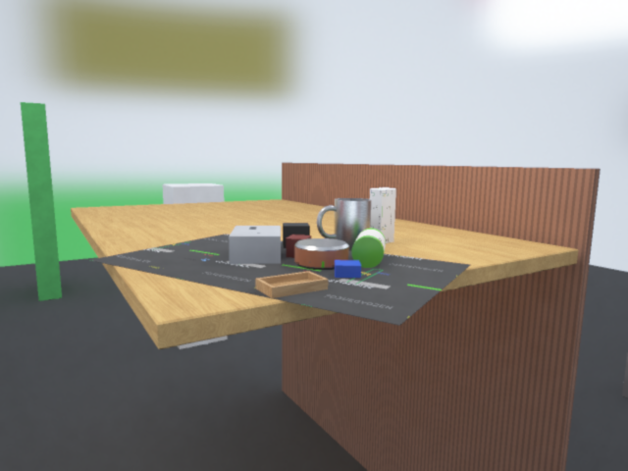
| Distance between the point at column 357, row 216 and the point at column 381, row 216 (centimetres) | 8.1 |
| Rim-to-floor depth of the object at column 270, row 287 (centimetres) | 0.9 |
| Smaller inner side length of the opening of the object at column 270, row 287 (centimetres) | 4.0 |
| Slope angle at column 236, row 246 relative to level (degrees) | 90 |
